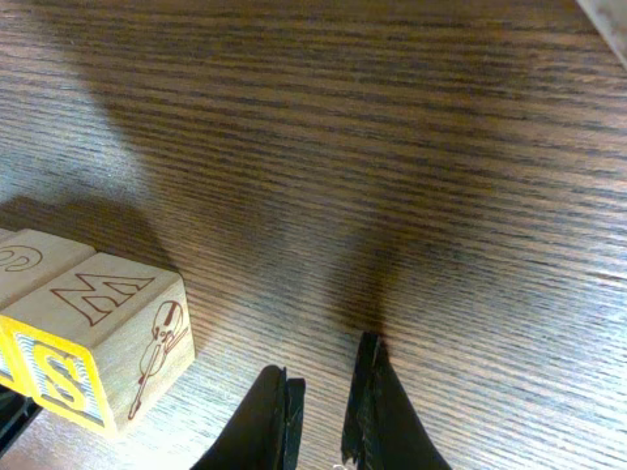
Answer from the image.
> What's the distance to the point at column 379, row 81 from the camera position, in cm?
7.0 centimeters.
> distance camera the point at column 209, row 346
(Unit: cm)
11.8 centimeters.
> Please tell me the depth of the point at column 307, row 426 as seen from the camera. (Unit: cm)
11.6 centimeters.
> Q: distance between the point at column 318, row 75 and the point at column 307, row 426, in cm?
9.1 centimeters.
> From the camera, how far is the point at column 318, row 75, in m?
0.074 meters.
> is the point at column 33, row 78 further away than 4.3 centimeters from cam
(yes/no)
Yes.
